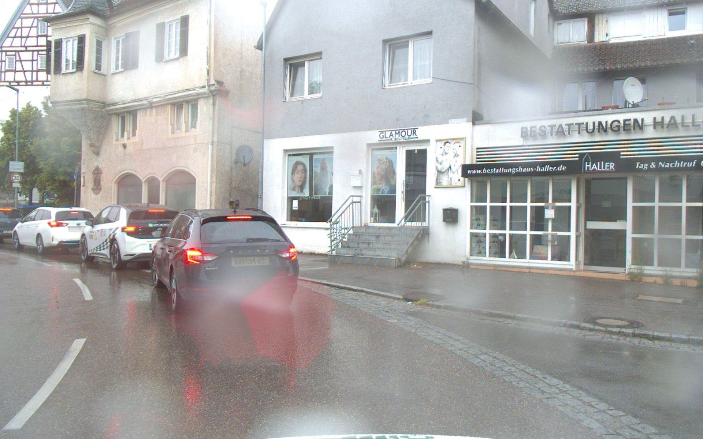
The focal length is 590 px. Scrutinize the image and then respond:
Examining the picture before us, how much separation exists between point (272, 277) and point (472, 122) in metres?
9.24

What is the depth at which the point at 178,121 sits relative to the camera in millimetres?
23546

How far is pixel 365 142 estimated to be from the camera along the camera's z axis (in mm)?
17755

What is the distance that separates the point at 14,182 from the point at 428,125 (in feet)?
104

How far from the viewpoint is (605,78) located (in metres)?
23.2

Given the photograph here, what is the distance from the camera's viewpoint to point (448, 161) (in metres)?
16.2

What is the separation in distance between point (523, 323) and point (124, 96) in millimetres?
21512

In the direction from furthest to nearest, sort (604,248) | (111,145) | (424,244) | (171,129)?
(111,145) > (171,129) > (604,248) > (424,244)

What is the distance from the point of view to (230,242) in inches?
317

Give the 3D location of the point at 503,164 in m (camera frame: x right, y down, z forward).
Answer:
(3.80, -1.27, 15.34)

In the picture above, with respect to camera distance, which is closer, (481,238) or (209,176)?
(481,238)

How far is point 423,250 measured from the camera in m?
16.5

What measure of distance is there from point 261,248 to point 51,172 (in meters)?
32.2

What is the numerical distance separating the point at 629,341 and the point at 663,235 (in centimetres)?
646

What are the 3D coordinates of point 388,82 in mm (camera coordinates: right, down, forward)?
(932, -3759, 17493)

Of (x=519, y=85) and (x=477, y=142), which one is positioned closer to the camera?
(x=477, y=142)

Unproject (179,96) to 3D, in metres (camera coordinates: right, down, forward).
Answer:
(-6.83, -4.39, 22.76)

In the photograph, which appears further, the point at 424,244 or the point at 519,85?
the point at 519,85

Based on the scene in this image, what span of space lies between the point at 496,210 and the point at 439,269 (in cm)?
217

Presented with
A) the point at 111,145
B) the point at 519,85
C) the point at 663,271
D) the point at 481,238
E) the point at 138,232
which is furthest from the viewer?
the point at 111,145

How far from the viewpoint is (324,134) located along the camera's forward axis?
61.2 feet

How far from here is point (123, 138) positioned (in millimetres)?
25933

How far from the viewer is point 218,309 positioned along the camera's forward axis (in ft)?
26.4
